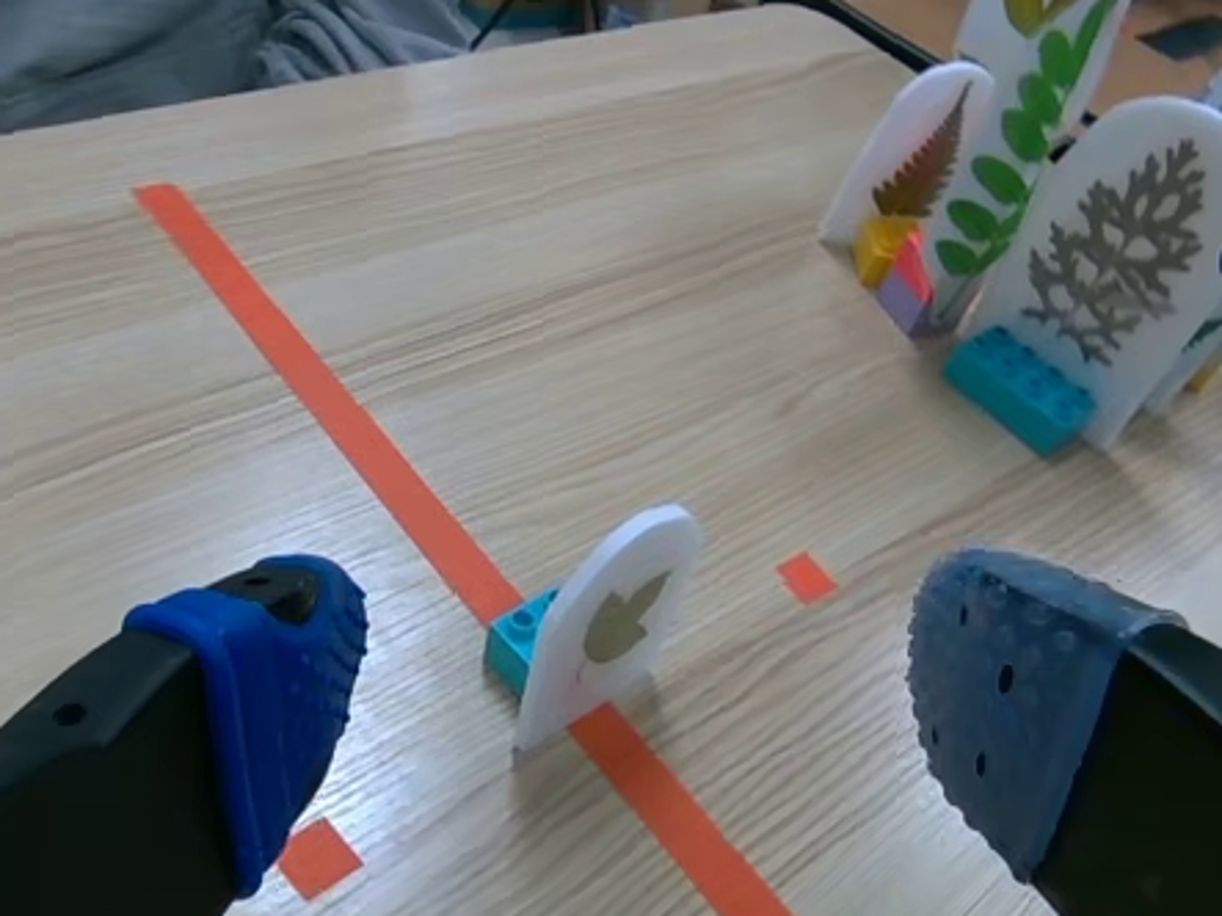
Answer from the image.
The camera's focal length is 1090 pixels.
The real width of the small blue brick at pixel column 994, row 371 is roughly 1.4 inches.
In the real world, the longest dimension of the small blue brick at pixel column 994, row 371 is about 2.6 inches.
